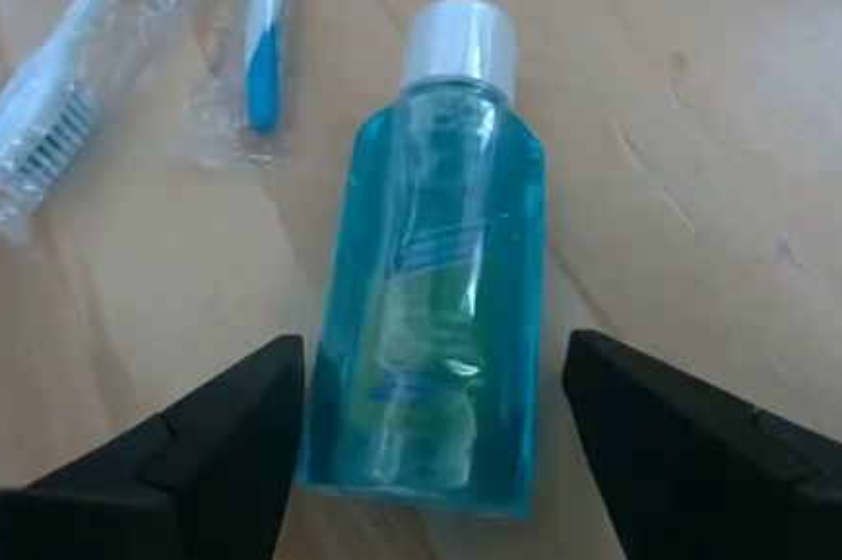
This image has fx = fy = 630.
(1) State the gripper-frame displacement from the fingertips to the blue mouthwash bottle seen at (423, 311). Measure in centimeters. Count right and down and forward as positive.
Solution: (-0.5, -1.3, -0.8)
